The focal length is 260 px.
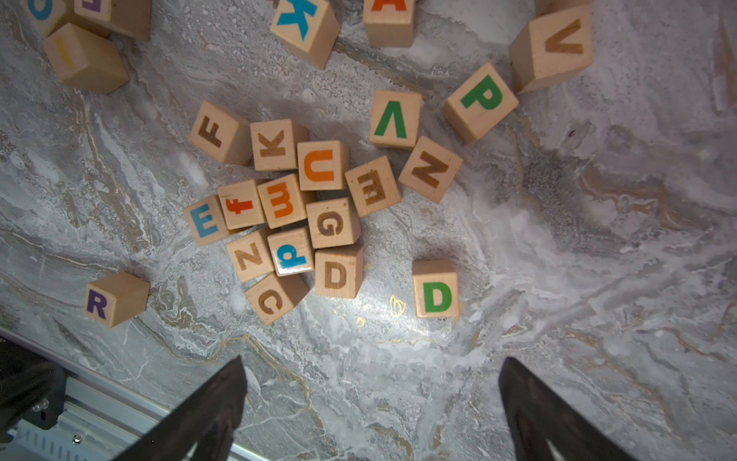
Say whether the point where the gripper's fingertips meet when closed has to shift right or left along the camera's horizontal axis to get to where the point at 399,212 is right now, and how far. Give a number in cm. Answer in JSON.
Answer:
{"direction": "right", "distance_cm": 2.3}

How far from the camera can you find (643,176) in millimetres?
170

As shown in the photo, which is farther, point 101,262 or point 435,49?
point 101,262

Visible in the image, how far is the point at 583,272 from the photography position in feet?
0.61

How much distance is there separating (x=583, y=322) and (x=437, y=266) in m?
0.12

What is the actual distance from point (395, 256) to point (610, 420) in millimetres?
201

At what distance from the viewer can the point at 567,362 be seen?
7.72 inches

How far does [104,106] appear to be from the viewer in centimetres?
21.9

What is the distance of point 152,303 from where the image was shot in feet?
0.80

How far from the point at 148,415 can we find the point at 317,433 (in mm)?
182

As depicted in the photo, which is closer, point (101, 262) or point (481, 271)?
point (481, 271)

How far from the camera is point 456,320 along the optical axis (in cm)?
20.4

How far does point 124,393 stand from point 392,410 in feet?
0.90

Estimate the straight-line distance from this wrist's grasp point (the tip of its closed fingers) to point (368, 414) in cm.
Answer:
16.9

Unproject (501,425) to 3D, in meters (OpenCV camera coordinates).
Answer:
(0.109, 0.152, 0.211)

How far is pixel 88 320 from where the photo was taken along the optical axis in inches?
10.17

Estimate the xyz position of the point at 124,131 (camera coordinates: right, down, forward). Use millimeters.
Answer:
(-208, -75, 220)

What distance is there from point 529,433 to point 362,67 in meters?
0.20

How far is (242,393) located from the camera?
0.10 metres

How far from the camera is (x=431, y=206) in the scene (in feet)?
0.63

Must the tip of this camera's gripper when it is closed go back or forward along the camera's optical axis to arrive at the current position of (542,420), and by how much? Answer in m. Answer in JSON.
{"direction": "back", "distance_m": 0.026}

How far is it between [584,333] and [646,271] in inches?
2.24

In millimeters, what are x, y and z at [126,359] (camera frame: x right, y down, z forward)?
(-242, 125, 259)

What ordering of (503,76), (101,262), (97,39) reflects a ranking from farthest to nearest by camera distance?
(101,262)
(97,39)
(503,76)

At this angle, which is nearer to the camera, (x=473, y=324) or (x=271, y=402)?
(x=473, y=324)

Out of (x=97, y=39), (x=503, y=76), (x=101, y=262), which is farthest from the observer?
(x=101, y=262)

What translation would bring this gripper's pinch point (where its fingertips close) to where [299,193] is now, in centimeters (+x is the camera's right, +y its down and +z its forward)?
(-4.7, -7.1, 8.0)
